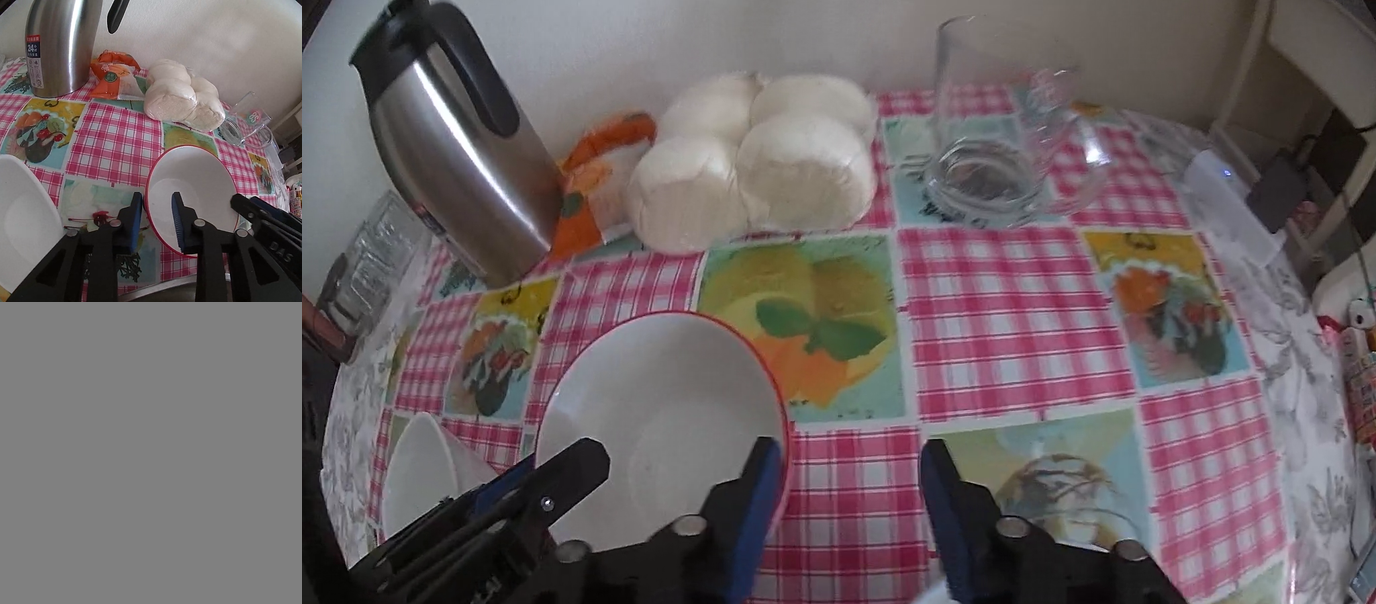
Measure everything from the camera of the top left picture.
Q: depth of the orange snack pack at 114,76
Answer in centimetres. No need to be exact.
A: roughly 20cm
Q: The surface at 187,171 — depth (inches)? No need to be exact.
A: roughly 7in
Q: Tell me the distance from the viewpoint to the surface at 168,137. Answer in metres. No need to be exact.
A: roughly 0.22m
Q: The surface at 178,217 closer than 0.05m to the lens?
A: no
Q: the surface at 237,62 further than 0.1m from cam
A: yes
